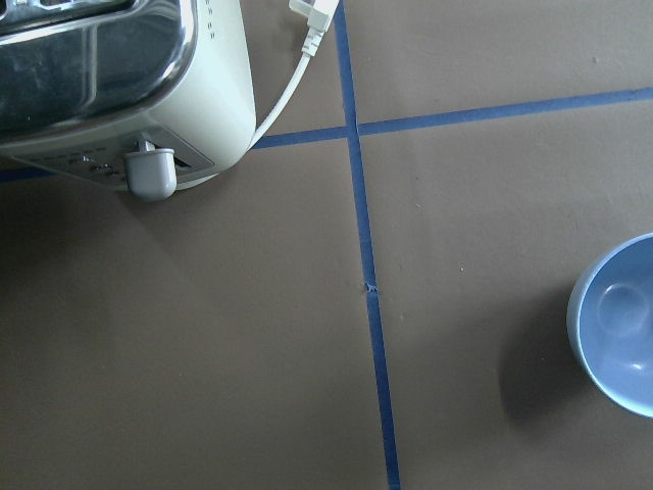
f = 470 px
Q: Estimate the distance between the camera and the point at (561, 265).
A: 389 mm.
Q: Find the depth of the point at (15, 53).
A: 214 mm.
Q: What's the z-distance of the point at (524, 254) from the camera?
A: 390 mm.
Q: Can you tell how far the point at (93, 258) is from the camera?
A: 405 mm.
